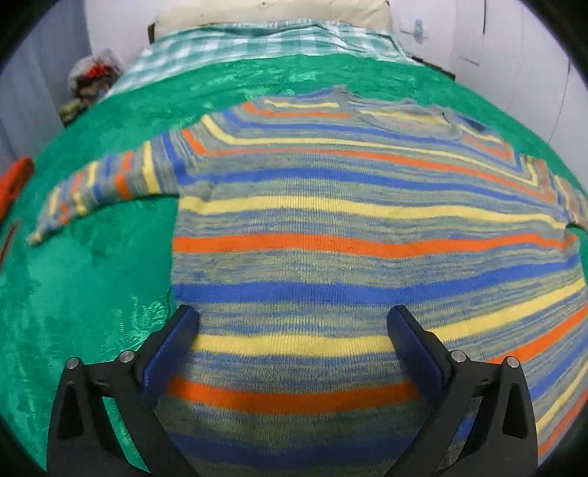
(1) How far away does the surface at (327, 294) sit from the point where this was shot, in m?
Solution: about 0.10 meters
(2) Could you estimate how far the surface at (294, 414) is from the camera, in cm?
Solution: about 7 centimeters
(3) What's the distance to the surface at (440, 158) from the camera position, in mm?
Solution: about 159 millimeters
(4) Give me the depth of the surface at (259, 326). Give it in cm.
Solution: about 9 centimeters
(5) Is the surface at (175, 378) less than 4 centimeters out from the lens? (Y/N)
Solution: N
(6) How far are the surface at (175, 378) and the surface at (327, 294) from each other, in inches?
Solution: about 3 inches
